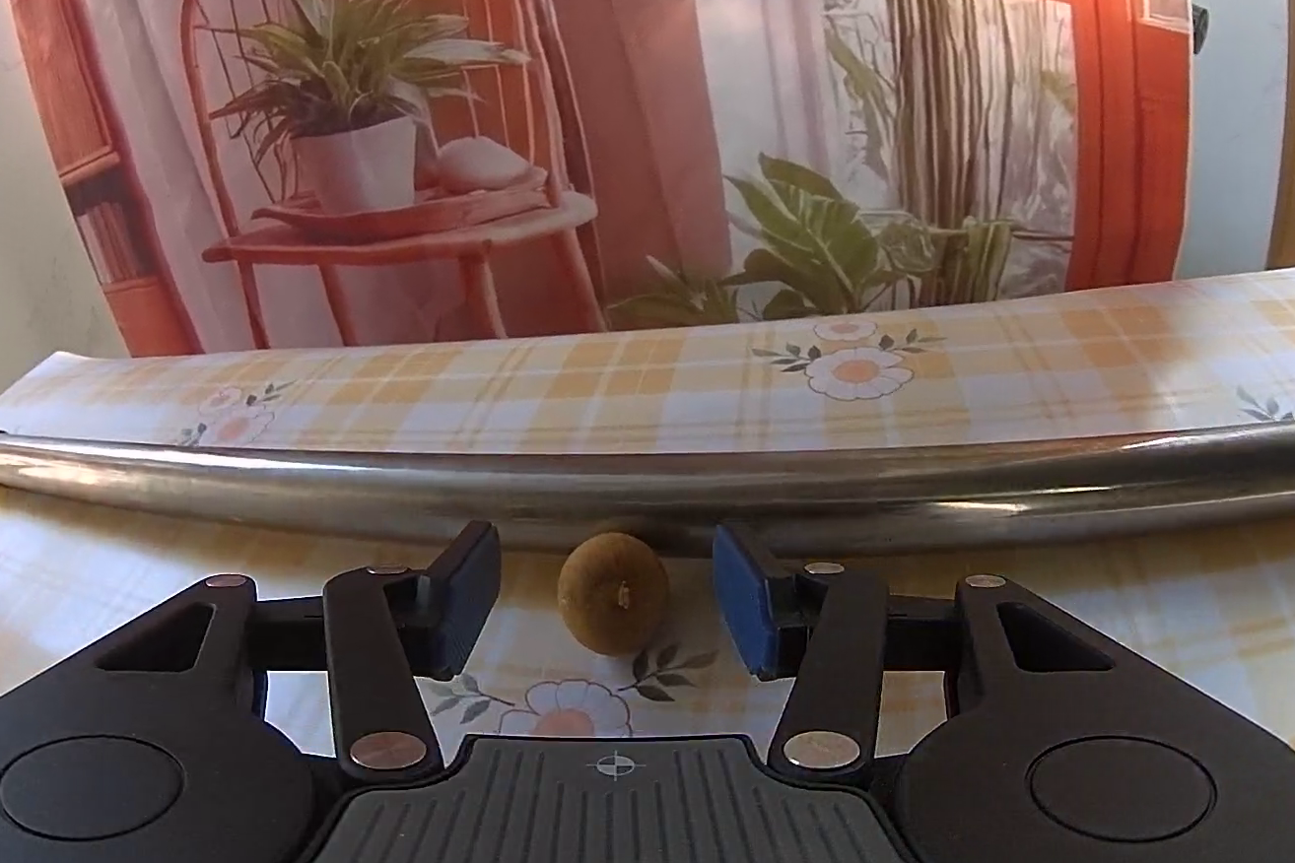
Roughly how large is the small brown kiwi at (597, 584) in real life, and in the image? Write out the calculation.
Real span ≈ 2.6 cm
Edge pixels: (564, 564), (659, 622)
Span in pixels = √((659 − 564)² + (622 − 564)²) = 111 px
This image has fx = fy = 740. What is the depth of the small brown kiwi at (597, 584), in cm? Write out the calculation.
Depth = focal length × real span / span in pixels = 740 × 2.6 / 111 = 17.3 cm
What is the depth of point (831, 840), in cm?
4.6
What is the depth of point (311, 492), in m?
0.217
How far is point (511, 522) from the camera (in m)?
0.193
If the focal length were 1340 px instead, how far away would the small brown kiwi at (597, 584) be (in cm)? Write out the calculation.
Depth = focal length × real span / span in pixels = 1340 × 2.6 / 111 = 31.4 cm
